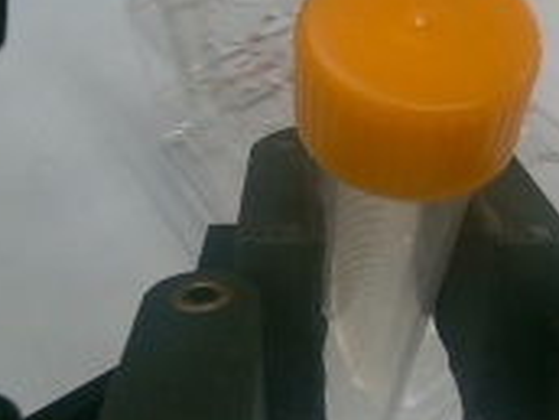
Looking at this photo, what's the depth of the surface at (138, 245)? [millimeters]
~268 mm
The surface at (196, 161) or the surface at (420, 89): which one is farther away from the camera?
the surface at (196, 161)
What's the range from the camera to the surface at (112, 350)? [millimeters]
~244 mm
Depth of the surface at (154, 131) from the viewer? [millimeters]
~302 mm
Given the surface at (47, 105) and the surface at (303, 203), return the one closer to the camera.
the surface at (303, 203)
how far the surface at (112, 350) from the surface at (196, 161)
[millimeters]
~85 mm
